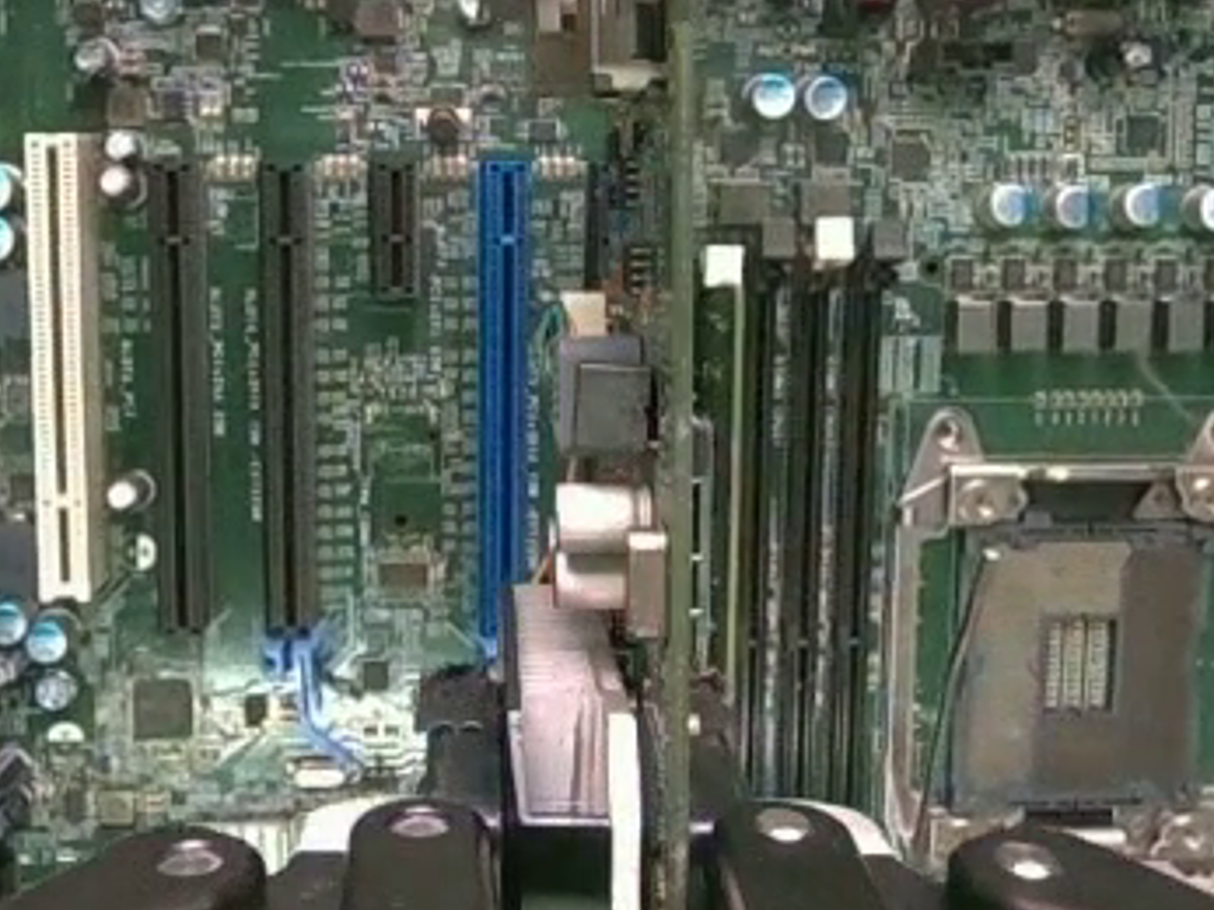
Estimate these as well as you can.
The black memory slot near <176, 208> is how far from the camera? The depth is 10.1 in.
